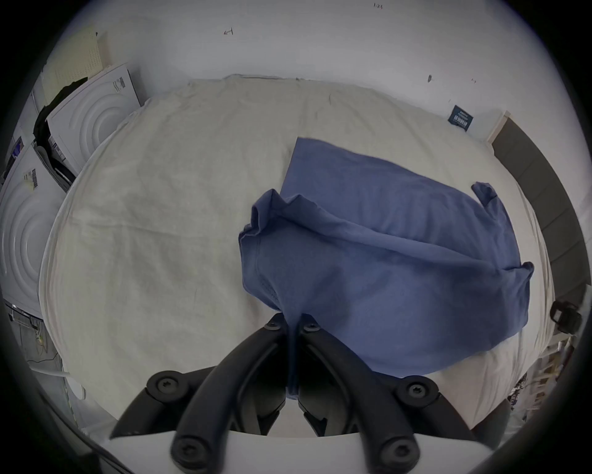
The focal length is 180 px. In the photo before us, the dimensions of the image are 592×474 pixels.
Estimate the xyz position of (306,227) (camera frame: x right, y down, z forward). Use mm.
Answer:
(11, -11, 183)

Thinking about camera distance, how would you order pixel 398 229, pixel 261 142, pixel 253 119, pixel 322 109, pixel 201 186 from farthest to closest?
pixel 322 109
pixel 253 119
pixel 261 142
pixel 201 186
pixel 398 229

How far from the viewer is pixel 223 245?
0.595 ft

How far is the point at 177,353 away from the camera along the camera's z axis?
12.6 cm

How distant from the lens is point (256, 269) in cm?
15.8

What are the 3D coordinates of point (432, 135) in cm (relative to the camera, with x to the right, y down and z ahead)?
(41.9, -31.6, 37.4)

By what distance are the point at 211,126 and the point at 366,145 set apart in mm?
314

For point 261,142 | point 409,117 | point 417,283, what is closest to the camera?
point 417,283

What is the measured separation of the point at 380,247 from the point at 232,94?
57.6 centimetres

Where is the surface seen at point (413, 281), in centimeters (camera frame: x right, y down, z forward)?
(13.2, 4.9, 16.6)

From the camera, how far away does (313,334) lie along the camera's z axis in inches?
3.04

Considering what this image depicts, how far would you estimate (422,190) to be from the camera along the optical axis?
0.229 m

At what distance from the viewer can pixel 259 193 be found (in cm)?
21.3

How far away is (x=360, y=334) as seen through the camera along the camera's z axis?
141 mm

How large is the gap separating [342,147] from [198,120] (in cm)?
33.2

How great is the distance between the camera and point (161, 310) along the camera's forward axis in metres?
0.144

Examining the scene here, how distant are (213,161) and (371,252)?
0.257 meters

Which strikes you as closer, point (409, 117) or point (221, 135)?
point (221, 135)

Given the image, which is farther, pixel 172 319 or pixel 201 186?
pixel 201 186

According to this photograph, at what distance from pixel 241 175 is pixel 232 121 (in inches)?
7.32

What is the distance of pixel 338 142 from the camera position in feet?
0.913

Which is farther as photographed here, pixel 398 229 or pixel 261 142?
pixel 261 142

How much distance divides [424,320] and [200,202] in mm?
304
